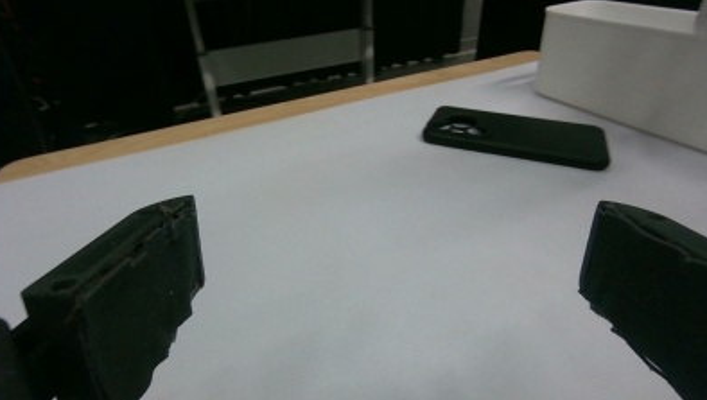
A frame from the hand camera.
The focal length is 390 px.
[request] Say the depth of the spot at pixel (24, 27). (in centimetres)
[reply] Somewhere near 156.3 centimetres.
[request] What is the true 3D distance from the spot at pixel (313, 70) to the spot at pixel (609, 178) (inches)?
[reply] Around 81.5 inches, point to point.
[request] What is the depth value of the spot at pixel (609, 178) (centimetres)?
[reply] Roughly 32.1 centimetres from the viewpoint.
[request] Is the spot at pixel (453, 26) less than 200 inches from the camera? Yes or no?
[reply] Yes
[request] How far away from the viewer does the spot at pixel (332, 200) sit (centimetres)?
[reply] The camera is 30.7 centimetres from the spot at pixel (332, 200).
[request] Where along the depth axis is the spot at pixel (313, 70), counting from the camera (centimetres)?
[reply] That's 221.3 centimetres.
